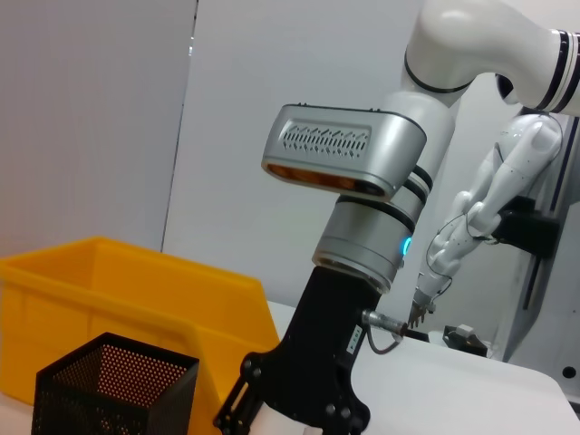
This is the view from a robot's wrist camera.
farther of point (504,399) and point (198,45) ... Point (198,45).
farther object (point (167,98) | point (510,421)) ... Point (167,98).
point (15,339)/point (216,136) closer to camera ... Point (15,339).
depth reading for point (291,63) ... 81cm.
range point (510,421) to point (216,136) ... 55cm.
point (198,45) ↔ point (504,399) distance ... 63cm.
